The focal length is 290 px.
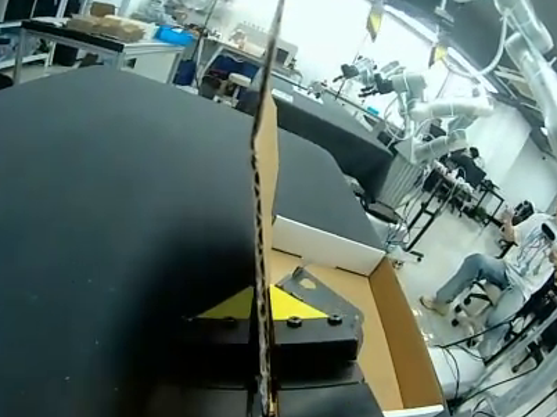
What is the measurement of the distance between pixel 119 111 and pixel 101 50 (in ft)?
3.065

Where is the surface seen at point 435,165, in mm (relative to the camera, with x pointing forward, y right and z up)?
(1901, 1153, 293)

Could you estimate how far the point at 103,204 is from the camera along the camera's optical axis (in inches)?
9.83

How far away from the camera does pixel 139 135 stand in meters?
0.393

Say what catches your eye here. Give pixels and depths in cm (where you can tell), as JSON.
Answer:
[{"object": "lid", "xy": [262, 193]}, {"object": "tray wall", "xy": [331, 240], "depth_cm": 32.1}]

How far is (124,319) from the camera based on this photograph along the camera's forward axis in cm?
17.4

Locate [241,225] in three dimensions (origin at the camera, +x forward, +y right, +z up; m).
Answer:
(0.330, -0.041, -0.019)

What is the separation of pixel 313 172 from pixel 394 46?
4624 millimetres

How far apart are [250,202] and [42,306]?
0.277 m

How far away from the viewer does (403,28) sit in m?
3.817

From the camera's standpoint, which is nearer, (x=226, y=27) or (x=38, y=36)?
(x=38, y=36)

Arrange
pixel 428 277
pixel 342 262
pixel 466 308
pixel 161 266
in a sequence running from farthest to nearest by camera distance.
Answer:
1. pixel 428 277
2. pixel 466 308
3. pixel 342 262
4. pixel 161 266

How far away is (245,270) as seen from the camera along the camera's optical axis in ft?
0.894

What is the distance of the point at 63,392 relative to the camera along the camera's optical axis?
0.357 ft

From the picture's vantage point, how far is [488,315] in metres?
1.567

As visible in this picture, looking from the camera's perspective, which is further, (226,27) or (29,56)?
(226,27)

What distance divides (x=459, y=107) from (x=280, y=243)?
1.381 m

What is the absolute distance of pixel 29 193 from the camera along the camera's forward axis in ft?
0.672
